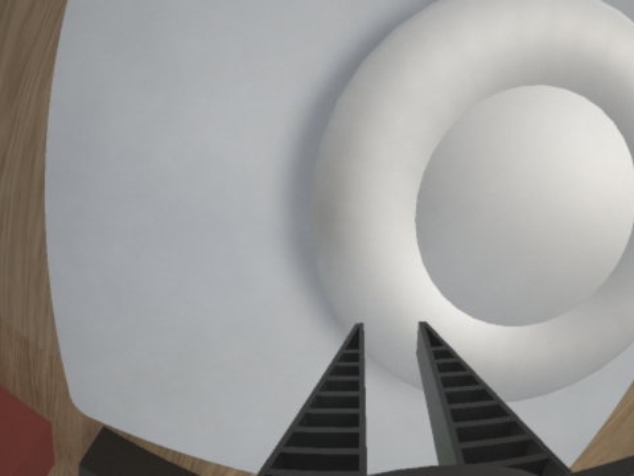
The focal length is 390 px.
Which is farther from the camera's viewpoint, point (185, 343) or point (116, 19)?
point (185, 343)

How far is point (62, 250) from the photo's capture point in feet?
0.706

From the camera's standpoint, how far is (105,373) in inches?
9.70

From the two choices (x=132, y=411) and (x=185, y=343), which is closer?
(x=185, y=343)

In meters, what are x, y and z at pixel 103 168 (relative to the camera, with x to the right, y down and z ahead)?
(-0.120, -0.038, 0.194)

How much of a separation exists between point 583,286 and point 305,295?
15.9cm

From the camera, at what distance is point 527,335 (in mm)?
196

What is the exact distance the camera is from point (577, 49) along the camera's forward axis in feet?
0.456

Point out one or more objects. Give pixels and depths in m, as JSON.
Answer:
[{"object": "plate", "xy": [507, 191], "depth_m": 0.173}]

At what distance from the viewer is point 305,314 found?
21.0 centimetres

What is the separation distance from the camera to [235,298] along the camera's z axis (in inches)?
8.33

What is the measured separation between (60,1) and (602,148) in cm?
31.3

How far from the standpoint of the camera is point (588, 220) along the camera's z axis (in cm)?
17.2

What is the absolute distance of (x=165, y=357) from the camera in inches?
9.16

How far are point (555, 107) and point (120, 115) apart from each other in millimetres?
221

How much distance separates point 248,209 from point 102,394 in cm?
20.0

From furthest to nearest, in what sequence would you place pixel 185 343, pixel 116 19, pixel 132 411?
pixel 132 411
pixel 185 343
pixel 116 19

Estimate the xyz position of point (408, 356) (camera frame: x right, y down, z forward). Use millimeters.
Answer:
(48, 64, 198)
